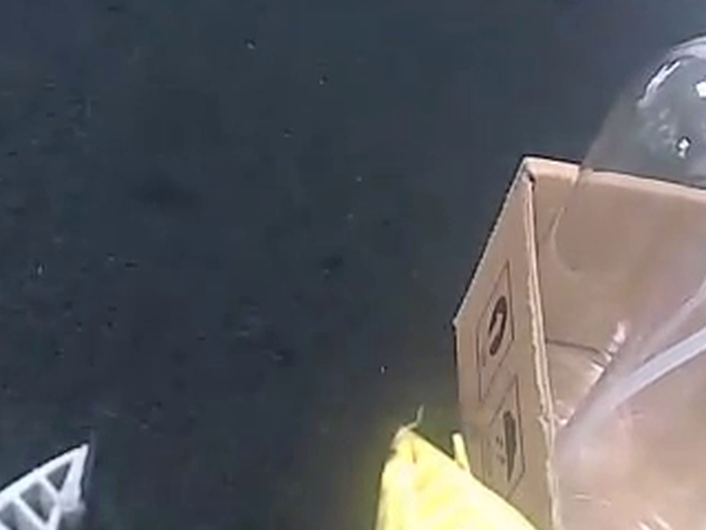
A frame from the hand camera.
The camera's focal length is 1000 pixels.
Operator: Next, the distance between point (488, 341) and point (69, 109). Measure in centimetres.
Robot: 15.0 centimetres
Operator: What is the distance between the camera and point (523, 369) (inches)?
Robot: 7.7 inches
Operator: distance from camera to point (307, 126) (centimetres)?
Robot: 31.6 centimetres
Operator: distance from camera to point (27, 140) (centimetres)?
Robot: 28.3 centimetres
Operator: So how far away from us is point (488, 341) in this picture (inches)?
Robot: 8.8 inches
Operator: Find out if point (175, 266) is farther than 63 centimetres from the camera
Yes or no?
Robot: no
